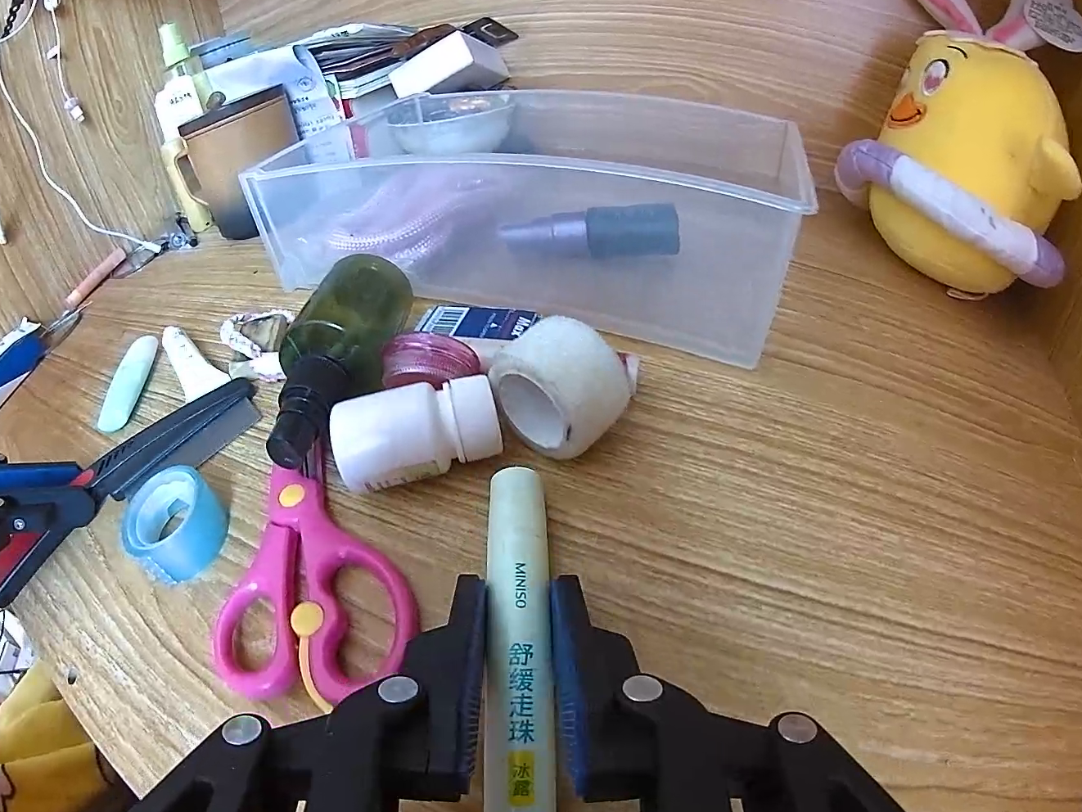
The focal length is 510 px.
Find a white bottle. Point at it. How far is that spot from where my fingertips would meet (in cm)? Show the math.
Where the fingertips would meet: pixel (515, 608), depth ≈ 12.9 cm
White bottle: pixel (391, 437), depth ≈ 14.2 cm
Ahead = object depth − fingertip depth = 14.2 − 12.9 = 1.3 cm
Right of the fingertips ≈ -3.6 cm
Down from the fingertips ≈ -4.5 cm
Straight-line distance = √(ahead² + right² + down²) = √(1.3² + (-3.6)² + (-4.5)²) = 5.9 cm
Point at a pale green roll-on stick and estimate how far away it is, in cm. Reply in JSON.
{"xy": [519, 655], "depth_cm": 10.5}
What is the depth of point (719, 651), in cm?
11.6
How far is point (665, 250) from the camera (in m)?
0.158
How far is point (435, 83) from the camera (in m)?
0.303
